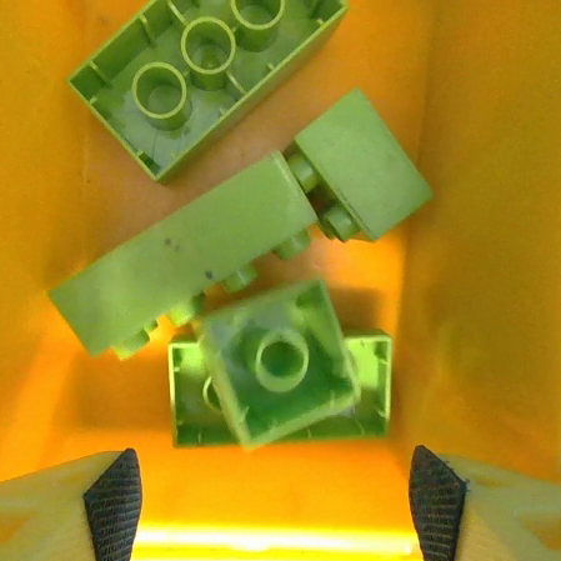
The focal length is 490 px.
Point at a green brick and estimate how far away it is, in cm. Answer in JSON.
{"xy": [349, 161], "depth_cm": 11.2}
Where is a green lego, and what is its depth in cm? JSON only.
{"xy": [258, 213], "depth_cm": 11.2}
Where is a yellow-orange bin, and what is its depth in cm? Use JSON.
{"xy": [521, 103], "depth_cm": 9.4}
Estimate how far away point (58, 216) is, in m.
0.121
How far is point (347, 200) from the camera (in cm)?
11.3
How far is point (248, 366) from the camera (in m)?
0.117
